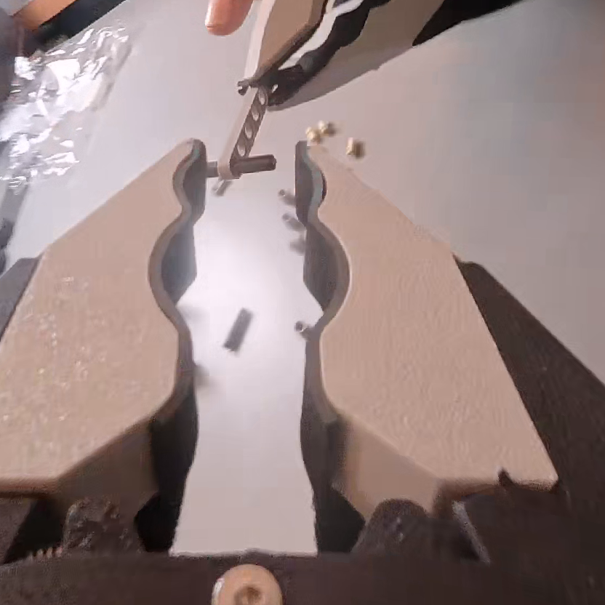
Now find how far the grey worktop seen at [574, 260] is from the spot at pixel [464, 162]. approximately 7.7 cm
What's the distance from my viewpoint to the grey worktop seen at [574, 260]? approximately 24.5 cm
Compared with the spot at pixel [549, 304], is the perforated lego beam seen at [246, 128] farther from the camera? no
